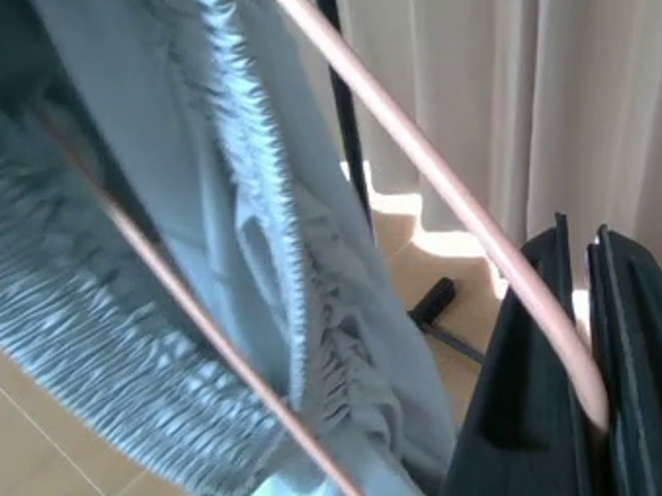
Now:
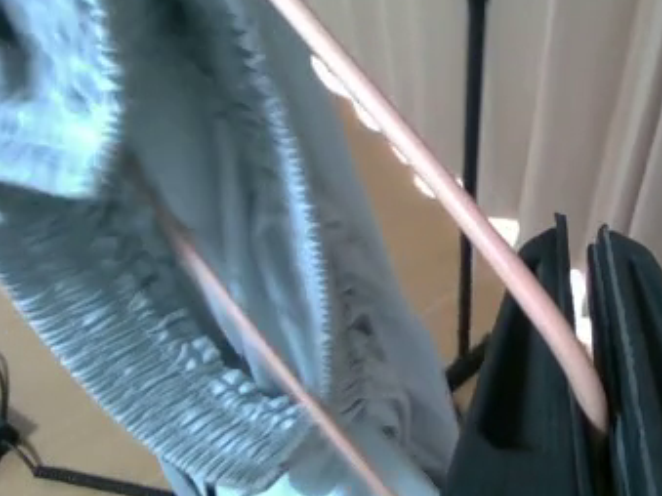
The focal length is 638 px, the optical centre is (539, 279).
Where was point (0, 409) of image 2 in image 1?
out of view
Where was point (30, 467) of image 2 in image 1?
out of view
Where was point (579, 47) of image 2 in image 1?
[441, 8]
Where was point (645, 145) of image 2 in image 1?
[526, 98]
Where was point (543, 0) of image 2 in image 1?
out of view
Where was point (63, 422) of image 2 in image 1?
out of view
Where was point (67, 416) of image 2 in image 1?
out of view
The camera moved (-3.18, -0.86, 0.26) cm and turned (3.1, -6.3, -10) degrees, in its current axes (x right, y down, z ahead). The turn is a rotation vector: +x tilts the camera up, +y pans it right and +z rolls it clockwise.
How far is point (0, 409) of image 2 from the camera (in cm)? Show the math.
In image 1: out of view, so can't triangulate
Depth by eye: about 110.2 cm
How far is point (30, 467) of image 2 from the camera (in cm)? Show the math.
In image 1: out of view, so can't triangulate
Depth by eye: about 104.1 cm
